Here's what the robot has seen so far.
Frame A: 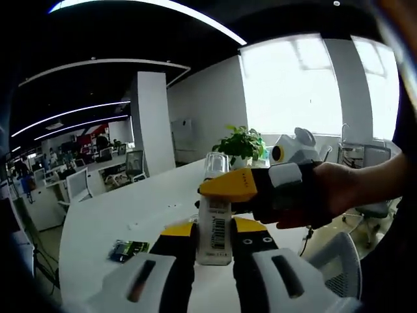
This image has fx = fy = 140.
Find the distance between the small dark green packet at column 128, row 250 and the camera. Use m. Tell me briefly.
About 0.34 m.

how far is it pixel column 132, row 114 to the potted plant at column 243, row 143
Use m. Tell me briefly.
Close to 2.91 m.

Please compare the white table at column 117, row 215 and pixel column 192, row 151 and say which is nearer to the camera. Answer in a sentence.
The nearer one is the white table at column 117, row 215.

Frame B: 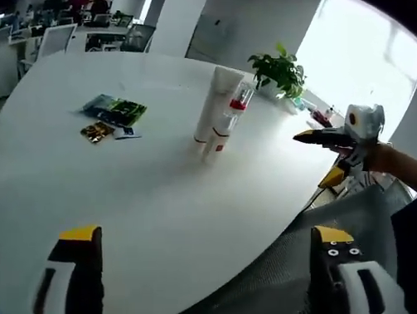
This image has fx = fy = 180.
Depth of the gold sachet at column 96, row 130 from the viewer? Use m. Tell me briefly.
Roughly 0.32 m from the viewpoint.

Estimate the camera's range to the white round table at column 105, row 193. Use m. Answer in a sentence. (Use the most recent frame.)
The depth is 0.24 m.

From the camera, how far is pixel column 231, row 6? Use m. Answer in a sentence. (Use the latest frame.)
It's 2.43 m away.

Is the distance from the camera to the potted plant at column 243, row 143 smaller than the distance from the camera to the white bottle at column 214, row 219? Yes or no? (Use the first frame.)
no

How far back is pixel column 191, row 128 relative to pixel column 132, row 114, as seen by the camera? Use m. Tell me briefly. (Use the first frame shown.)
Roughly 0.63 m.

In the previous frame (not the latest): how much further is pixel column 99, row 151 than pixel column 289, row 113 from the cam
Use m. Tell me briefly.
About 0.75 m further away.

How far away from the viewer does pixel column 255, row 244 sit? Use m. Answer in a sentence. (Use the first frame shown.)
It's 0.07 m away.

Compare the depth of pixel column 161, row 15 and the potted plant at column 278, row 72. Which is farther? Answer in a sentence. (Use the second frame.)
I think pixel column 161, row 15.

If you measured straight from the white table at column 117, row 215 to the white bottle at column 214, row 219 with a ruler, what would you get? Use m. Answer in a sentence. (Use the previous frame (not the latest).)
It's about 0.73 m.

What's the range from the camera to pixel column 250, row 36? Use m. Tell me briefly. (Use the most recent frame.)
Looks like 2.42 m.

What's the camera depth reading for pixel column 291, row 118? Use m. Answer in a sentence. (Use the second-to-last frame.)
I'd say 1.98 m.

